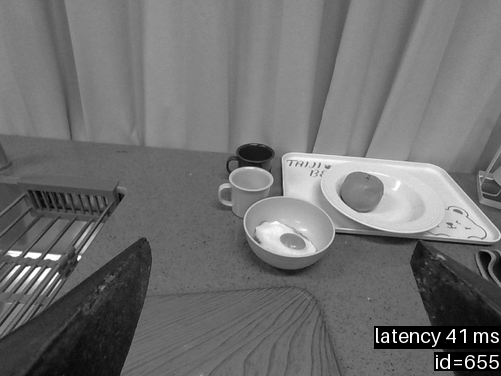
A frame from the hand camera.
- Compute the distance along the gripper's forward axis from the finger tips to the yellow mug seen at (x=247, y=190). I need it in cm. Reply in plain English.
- 37.4 centimetres more.
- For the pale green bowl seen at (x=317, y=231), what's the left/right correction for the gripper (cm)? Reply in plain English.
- From here, 9.6 centimetres to the right.
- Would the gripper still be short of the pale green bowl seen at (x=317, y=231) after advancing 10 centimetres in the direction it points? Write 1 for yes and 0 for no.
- 1
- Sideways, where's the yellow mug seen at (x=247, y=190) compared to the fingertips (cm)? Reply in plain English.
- I'd say 1.5 centimetres to the left.
